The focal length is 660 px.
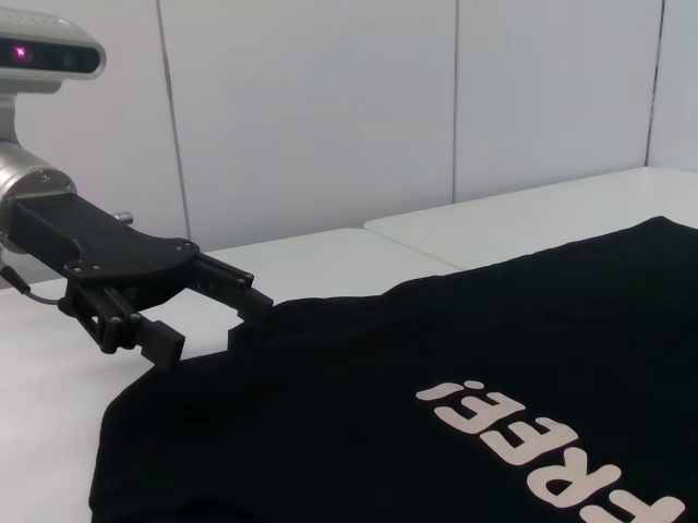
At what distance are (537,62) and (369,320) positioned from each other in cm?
59.9

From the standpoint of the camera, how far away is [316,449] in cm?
39.6

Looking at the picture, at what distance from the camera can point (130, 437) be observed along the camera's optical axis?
16.21 inches

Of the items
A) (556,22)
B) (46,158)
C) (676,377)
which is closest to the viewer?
(676,377)

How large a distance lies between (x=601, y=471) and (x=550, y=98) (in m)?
0.76

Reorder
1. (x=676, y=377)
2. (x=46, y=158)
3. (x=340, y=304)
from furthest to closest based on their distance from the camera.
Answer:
(x=46, y=158) → (x=340, y=304) → (x=676, y=377)

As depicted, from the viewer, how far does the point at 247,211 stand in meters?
0.86

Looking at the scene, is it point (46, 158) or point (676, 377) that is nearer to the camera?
point (676, 377)

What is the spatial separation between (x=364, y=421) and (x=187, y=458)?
110 mm

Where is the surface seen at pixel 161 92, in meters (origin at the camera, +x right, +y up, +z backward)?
(-0.227, 0.201, -0.779)

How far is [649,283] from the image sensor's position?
63.4 centimetres

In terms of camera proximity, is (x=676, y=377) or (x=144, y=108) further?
(x=144, y=108)

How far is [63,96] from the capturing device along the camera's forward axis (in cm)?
73.9

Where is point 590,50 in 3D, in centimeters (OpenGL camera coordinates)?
(35.8, 32.5, -101.6)

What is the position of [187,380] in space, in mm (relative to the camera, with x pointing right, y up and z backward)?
(-120, -84, -473)

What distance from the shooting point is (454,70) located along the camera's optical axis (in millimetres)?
929

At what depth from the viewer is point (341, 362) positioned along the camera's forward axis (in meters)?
0.50

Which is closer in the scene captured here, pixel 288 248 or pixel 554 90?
pixel 288 248

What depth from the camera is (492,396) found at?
44.8cm

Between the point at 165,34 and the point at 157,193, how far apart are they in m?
0.18

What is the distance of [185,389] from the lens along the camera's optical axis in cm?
46.3

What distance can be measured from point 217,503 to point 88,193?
0.53m

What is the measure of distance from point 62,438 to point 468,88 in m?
0.73
